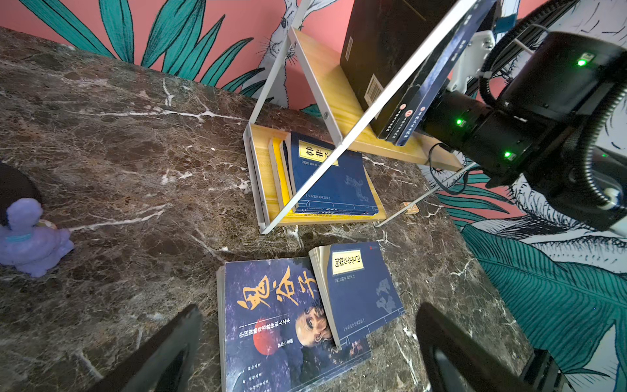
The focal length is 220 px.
Operator: To line up with the navy labelled book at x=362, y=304, should the gripper slide right or left?
A: right
B: left
Robot: A
Operator: Horizontally, is the yellow label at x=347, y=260 on the left of the gripper?
A: Yes
B: No
Robot: B
